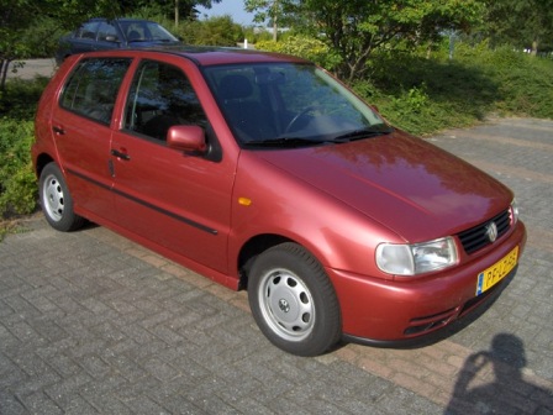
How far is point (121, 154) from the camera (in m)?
3.417
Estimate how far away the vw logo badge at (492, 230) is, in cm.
277.2
